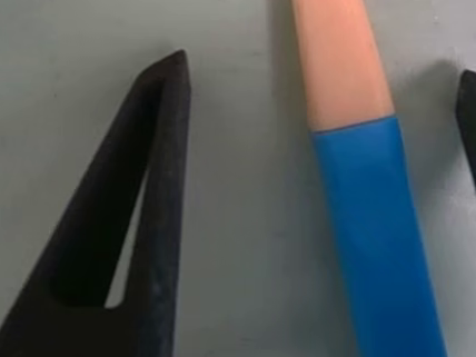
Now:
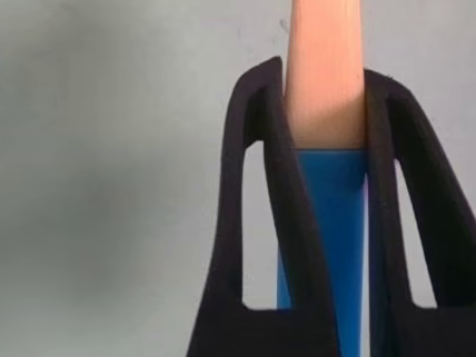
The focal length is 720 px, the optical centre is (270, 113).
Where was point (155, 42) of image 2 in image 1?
out of view
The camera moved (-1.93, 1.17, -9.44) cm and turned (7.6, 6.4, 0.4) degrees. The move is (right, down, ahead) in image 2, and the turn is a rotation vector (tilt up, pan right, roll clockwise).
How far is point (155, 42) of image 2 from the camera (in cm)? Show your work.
Same point in image 1: out of view, so can't triangulate
Estimated depth ≈ 21.3 cm
